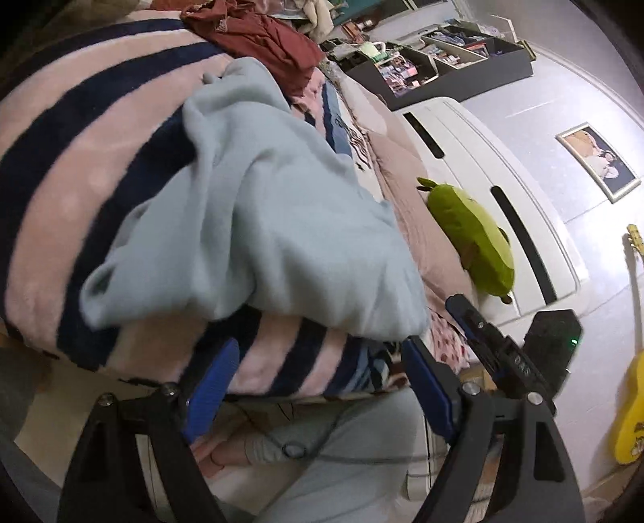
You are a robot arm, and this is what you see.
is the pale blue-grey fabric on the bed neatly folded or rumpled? rumpled and bunched up
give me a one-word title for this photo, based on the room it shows bedroom
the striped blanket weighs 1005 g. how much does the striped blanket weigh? the striped blanket weighs 1005 g.
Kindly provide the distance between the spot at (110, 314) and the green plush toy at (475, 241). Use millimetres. 674
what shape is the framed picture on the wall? a rectangle
